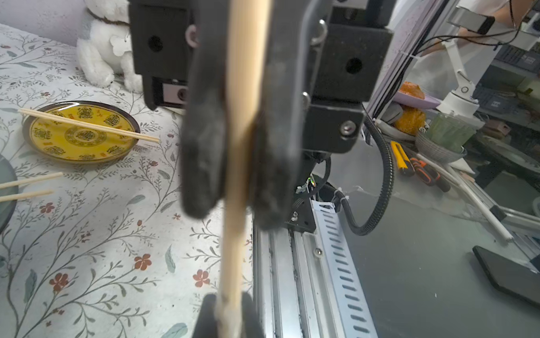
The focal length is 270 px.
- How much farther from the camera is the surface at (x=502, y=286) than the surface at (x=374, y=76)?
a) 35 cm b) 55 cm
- a
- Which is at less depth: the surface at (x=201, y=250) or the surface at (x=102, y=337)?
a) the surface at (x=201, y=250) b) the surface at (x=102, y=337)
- b
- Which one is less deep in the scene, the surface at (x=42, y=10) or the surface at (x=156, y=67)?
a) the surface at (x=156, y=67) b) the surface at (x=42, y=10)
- a
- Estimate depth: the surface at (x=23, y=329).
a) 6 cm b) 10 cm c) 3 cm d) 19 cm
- d
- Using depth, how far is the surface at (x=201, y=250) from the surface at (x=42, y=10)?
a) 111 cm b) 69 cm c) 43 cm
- b
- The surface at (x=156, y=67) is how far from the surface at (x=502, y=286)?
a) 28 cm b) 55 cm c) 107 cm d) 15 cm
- b
